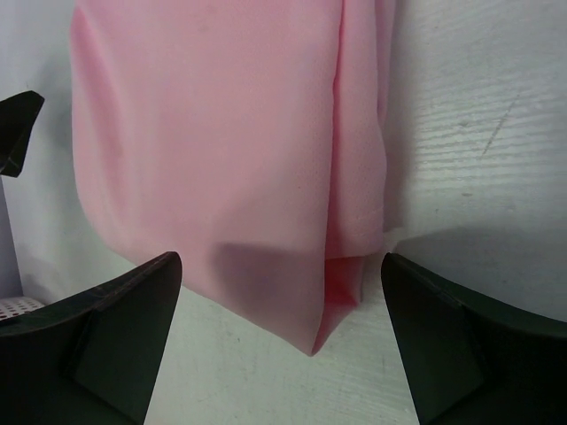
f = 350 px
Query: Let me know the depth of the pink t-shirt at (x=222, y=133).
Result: I'd estimate 16.5 cm.
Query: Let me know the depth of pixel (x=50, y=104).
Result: I'd estimate 37.4 cm.
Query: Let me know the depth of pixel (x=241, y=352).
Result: I'd estimate 22.2 cm.
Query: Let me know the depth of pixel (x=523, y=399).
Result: I'd estimate 6.2 cm.
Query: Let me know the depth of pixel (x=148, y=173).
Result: I'd estimate 20.5 cm.
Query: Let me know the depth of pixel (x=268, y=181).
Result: I'd estimate 14.7 cm.
